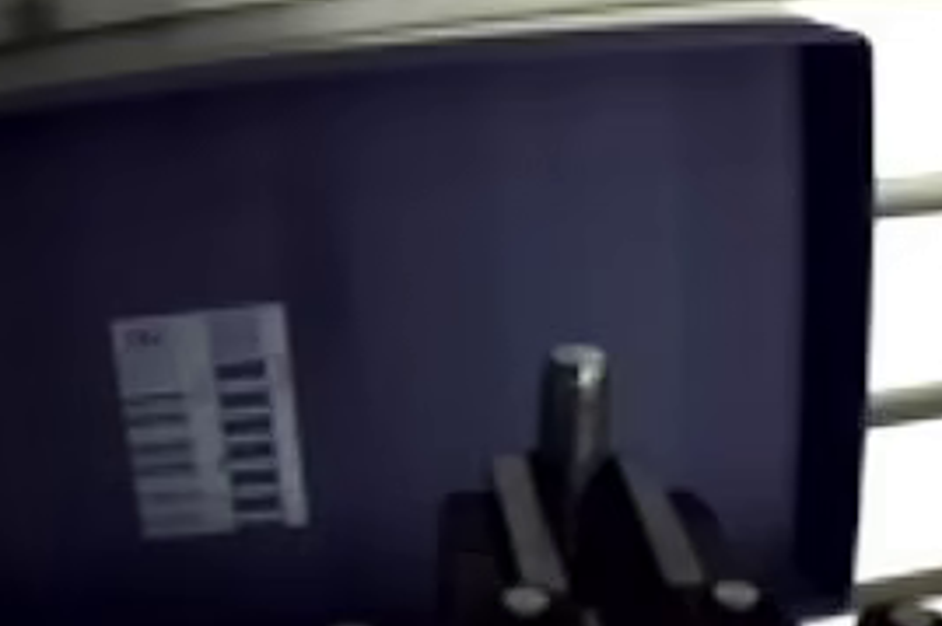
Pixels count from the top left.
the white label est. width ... 4 cm
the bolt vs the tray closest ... the bolt
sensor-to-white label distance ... 28 cm
